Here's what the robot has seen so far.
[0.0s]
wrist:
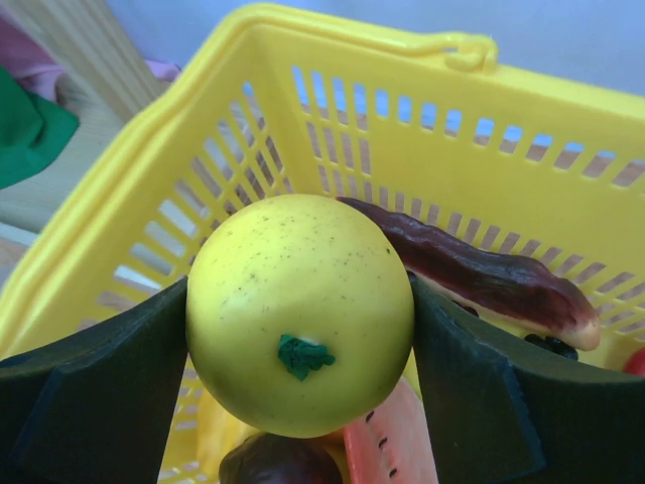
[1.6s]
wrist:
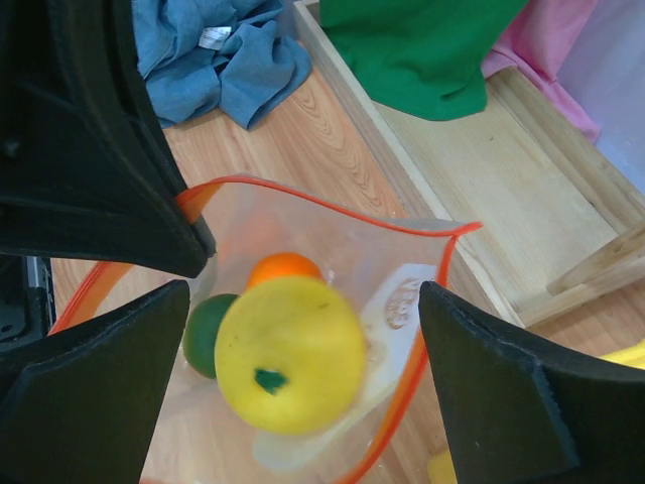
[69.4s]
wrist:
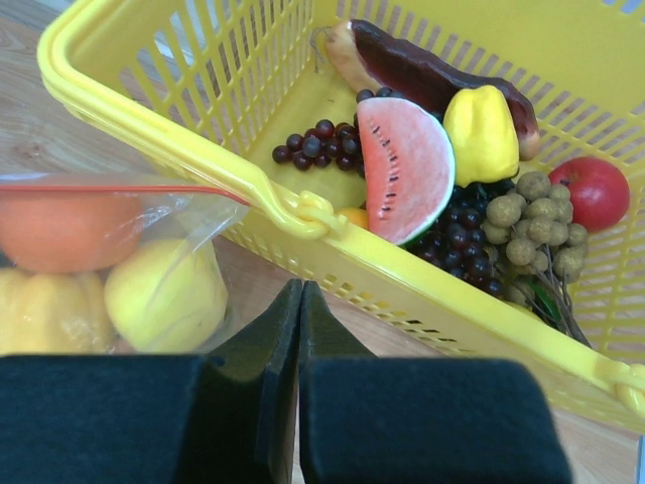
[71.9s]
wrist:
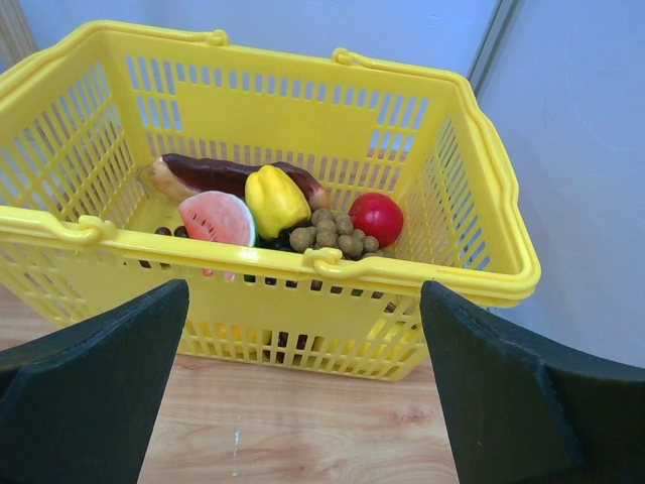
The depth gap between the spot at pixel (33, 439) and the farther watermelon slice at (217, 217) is 38.9 centimetres.
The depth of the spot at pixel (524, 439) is 7.6 centimetres.
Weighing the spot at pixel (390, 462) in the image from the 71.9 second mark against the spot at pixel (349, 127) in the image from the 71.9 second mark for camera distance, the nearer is the spot at pixel (390, 462) in the image from the 71.9 second mark.
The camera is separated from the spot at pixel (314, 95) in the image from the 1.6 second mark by 58.2 centimetres.
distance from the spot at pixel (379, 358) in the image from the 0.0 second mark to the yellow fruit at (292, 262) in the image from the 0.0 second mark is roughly 3.8 centimetres
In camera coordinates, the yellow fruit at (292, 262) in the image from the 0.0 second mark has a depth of 10.9 centimetres.
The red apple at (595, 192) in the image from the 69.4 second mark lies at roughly 38.7 centimetres from the camera.
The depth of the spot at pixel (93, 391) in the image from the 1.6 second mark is 8.8 centimetres.
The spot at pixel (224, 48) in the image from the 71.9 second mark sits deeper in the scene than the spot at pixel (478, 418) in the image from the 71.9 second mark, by 35.5 centimetres.
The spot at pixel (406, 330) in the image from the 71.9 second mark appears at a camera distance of 33.0 centimetres.
